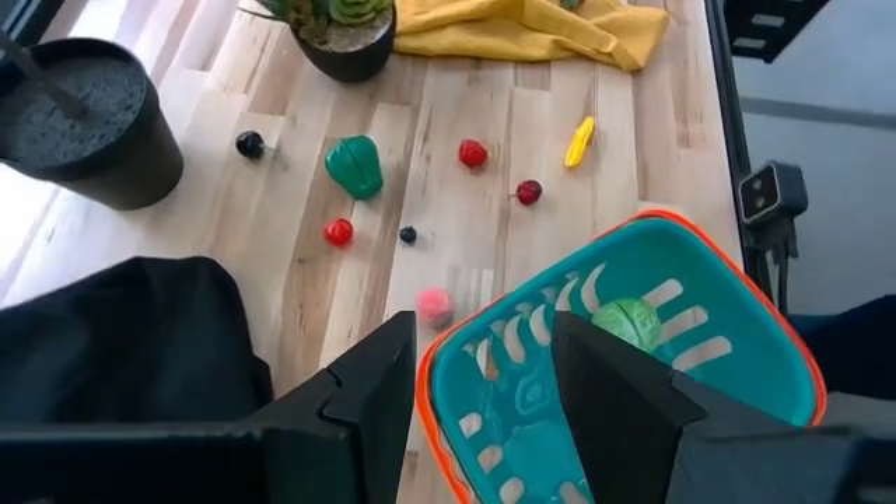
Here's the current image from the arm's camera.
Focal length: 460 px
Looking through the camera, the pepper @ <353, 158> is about 38.8 cm away.
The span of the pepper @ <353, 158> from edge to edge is 5.2 cm.
